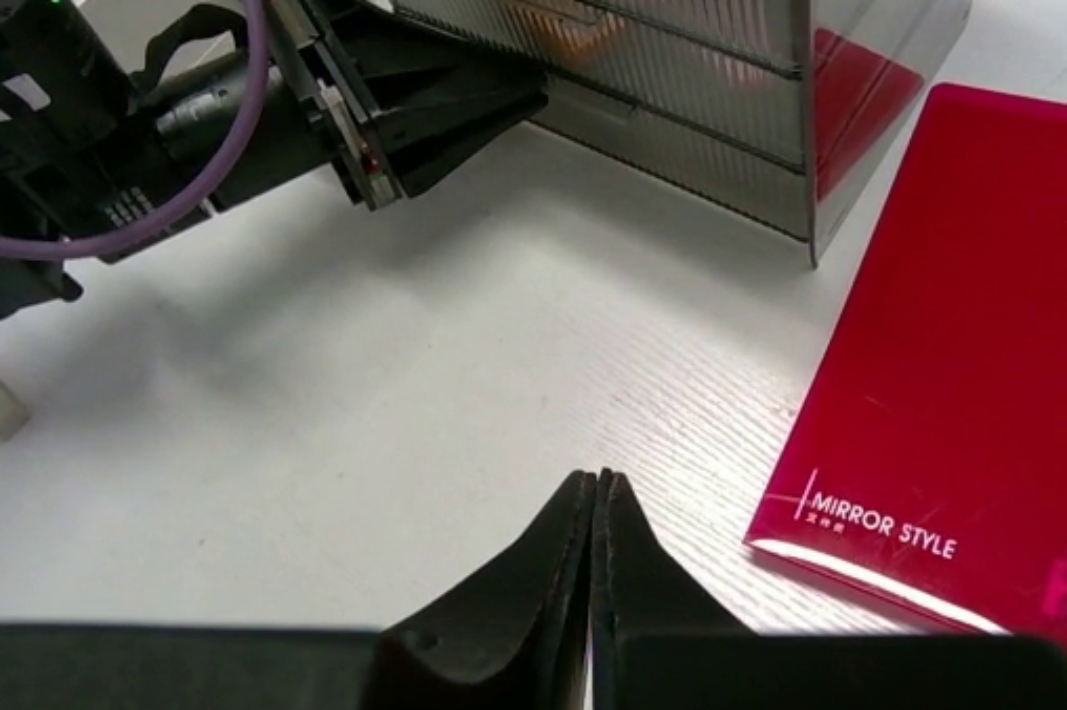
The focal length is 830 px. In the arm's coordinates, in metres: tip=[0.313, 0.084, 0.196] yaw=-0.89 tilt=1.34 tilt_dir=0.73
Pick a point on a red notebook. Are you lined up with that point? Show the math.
Red notebook: pixel (1049, 431)
Where the gripper would land if lowered straight down: (713, 649)
Offset right in the image ≈ 0.130 m
Offset up in the image ≈ 0.075 m
Image right, in the arm's axes = (cos(yaw), sin(yaw)) = (cos(-0.89), sin(-0.89)) = (0.629, -0.777)
Image up, in the arm's axes = (-sin(yaw), cos(yaw)) = (0.777, 0.629)
Move = offset right × image right + offset up × image up = 0.130 × (0.629, -0.777) + 0.075 × (0.777, 0.629) = (0.140, -0.054) m
New position = tip + move = (0.313, 0.084) + (0.140, -0.054) = (0.453, 0.030) m
Distance to move = √(0.140² + (-0.054)²) = 0.150 m
Lined up (within 0.02 m)? 0.150 ≥ 0.02, so no
